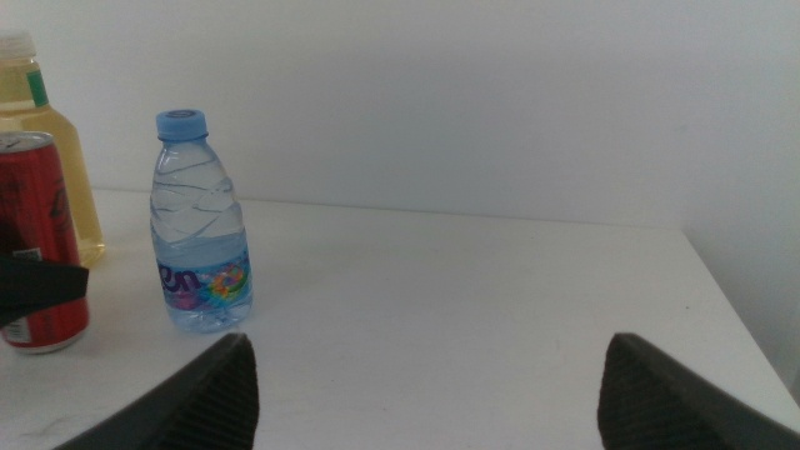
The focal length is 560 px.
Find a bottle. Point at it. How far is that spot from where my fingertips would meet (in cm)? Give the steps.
Where the fingertips would meet: at (426, 380), depth ≈ 11.9 cm
Bottle: at (198, 233), depth ≈ 40.2 cm
Ahead = object depth - fingertip depth = 40.2 - 11.9 = 28.3 cm
Right of the fingertips ≈ -14.5 cm
Down from the fingertips ≈ -2.8 cm
Straight-line distance = sqrt(ahead^2 + right^2 + down^2) = sqrt(28.3^2 + (-14.5)^2 + (-2.8)^2) = 31.9 cm
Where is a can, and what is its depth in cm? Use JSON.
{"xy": [38, 235], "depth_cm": 38.5}
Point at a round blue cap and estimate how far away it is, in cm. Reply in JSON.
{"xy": [179, 123], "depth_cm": 38.1}
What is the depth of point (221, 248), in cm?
41.4
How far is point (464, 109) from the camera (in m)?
0.602
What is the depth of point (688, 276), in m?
0.538
